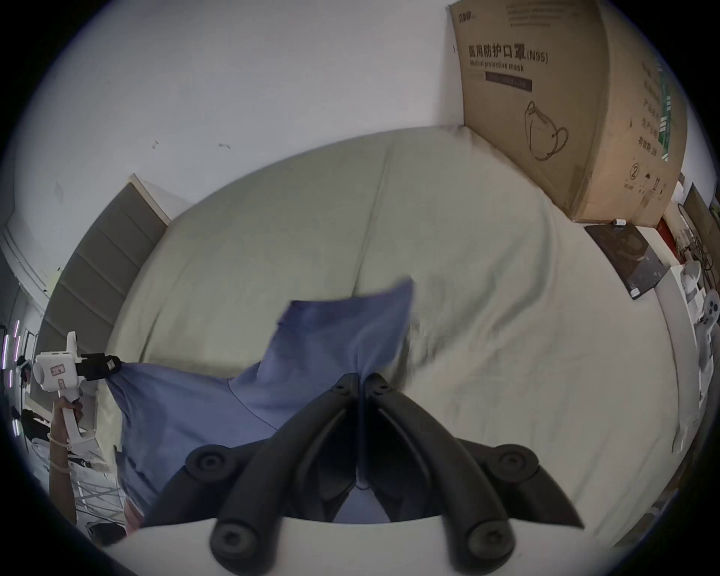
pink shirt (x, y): No pink shirt visible.
